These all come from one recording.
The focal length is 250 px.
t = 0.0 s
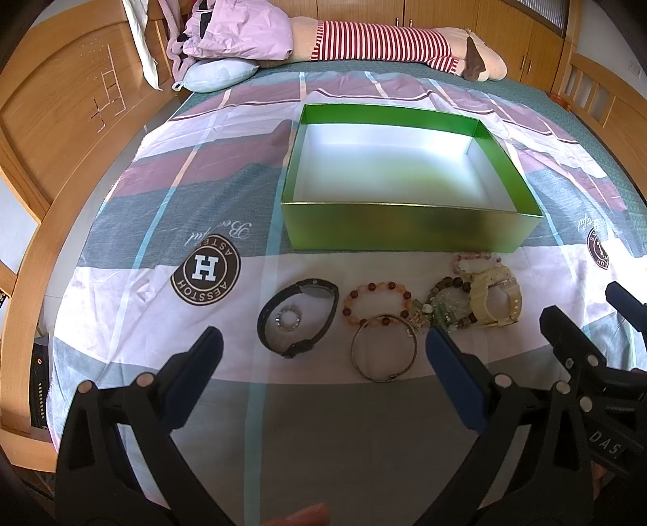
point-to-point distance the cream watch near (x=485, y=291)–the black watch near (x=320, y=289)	0.159m
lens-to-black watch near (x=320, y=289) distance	0.238m
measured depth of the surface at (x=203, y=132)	0.429m
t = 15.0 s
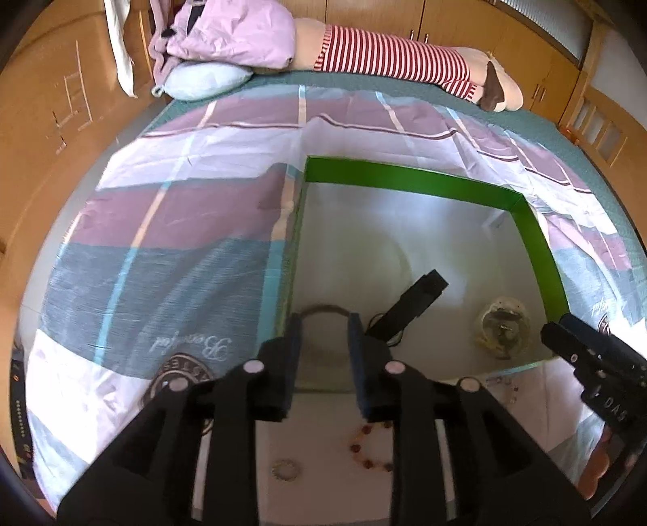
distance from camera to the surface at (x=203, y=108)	0.436m
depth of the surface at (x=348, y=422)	0.172m
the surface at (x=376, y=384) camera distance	0.072m
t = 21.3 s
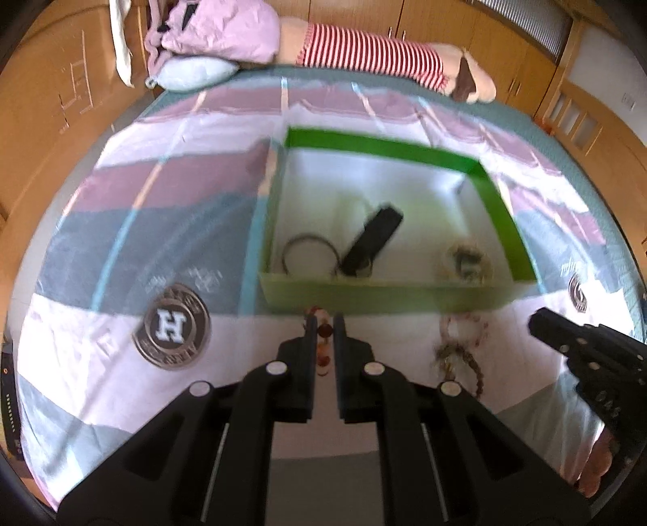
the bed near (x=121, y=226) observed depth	0.253m
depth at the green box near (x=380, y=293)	0.186m
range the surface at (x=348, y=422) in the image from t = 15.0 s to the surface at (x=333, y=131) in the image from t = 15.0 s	0.411m
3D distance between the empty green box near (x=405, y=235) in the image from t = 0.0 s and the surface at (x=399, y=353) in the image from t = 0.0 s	0.110m
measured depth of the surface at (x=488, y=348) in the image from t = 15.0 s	0.191m
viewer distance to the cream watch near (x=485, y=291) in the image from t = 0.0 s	0.192m
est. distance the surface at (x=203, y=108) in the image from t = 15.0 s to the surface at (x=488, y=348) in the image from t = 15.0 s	0.649m
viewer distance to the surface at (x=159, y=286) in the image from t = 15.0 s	0.225m
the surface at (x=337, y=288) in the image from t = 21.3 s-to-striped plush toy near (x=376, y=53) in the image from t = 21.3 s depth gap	0.453m
